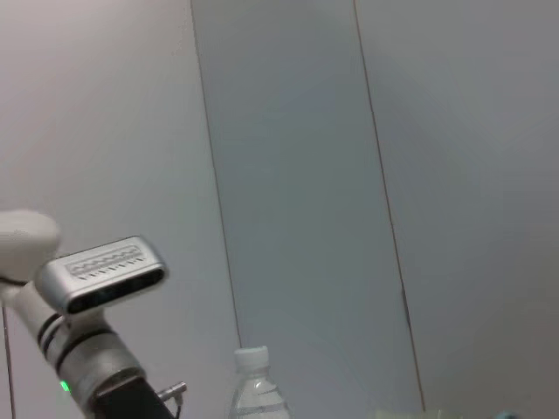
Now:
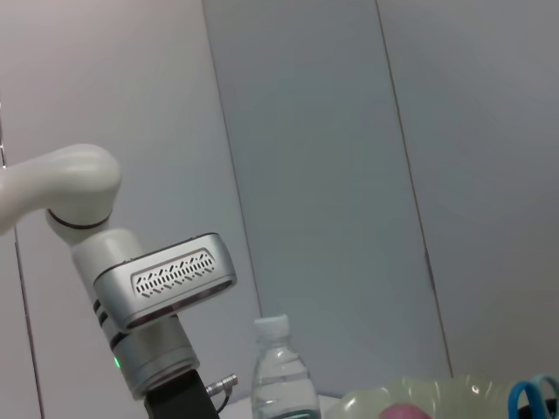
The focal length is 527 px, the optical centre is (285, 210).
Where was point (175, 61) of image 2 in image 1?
[167, 94]
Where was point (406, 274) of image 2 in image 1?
[383, 309]
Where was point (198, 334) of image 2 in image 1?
[177, 363]
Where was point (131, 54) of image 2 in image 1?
[125, 86]
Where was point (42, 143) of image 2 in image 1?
[33, 169]
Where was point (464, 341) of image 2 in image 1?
[436, 377]
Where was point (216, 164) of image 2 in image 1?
[202, 194]
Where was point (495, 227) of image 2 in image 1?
[467, 267]
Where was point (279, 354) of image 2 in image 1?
[257, 385]
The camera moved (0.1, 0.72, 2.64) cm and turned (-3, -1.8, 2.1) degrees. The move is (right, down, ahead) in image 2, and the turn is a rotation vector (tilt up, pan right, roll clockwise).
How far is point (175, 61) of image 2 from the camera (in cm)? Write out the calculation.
Same point in image 1: (167, 94)
Lens distortion: small
With the camera's turn undone = (167, 94) rotated by (3, 1.8, -2.1) degrees = (178, 70)
Parallax in y = 70 - 61 = 9 px, too small to triangulate
Estimated depth ≈ 97.5 cm
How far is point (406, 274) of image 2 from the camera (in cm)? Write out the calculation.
Same point in image 1: (383, 309)
Lens distortion: small
With the camera's turn undone = (383, 309) rotated by (3, 1.8, -2.1) degrees = (402, 277)
Parallax in x = 402 - 406 = -4 px, too small to triangulate
Estimated depth ≈ 69.6 cm
